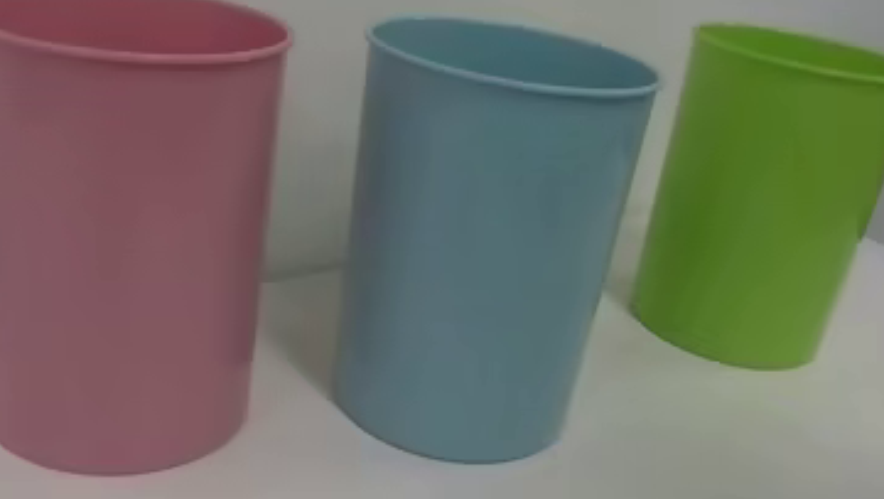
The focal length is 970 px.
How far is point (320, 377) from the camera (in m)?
0.62
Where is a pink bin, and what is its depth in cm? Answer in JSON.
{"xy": [121, 188], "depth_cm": 43.4}
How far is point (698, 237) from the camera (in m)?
0.70
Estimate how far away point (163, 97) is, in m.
0.42
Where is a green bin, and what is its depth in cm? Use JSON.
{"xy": [767, 180], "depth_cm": 66.2}
